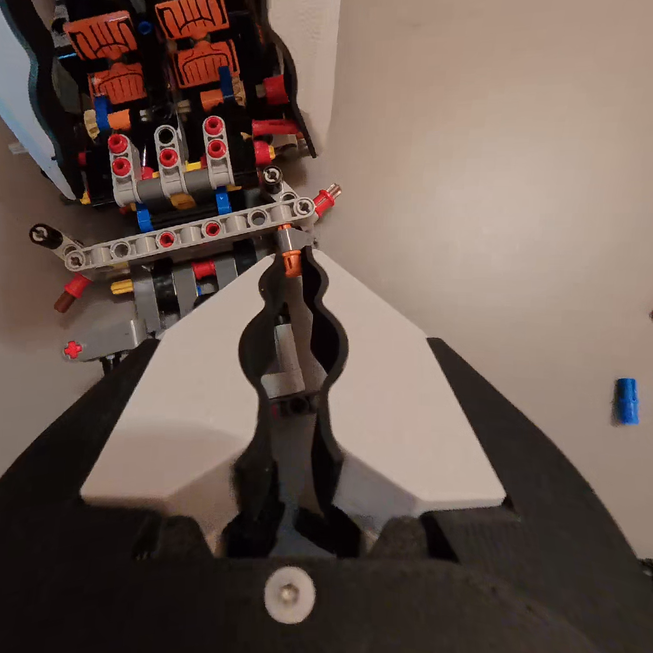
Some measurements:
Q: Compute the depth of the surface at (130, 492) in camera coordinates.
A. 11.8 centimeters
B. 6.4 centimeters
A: B
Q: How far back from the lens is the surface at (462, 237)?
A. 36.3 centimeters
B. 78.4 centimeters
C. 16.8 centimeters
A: C
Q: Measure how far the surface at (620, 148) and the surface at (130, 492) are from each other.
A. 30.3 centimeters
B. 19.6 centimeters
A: B
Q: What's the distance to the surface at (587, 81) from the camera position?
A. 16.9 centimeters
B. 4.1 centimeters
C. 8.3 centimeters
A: A
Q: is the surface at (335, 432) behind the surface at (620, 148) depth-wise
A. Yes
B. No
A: B
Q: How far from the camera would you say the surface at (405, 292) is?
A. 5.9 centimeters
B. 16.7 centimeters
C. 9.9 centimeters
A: B
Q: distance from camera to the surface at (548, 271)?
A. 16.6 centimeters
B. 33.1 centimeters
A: A
